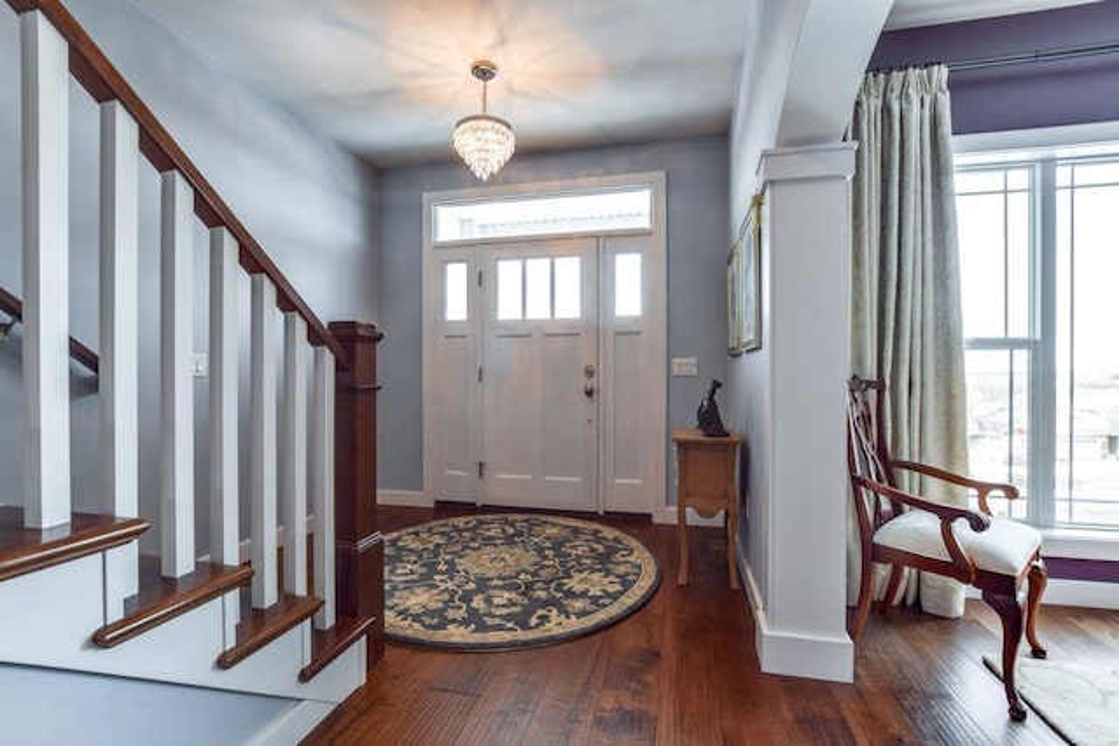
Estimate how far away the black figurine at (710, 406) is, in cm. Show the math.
Edge pixels: (713, 379), (719, 437)
Actual span ≈ 29.0 cm
Span in pixels = sqrt((719 - 713)^2 + (437 - 379)^2) = 58 px
Focal length ≈ 510 px
Distance from the camera = focal length * actual span / span in pixels = 510 * 29.0 / 58 = 255.0 cm
